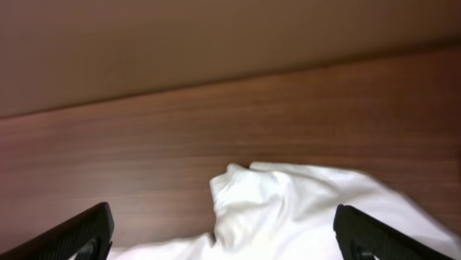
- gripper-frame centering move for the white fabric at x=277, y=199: Right by 0.050 m; down by 0.094 m
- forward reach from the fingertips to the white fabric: 0.117 m
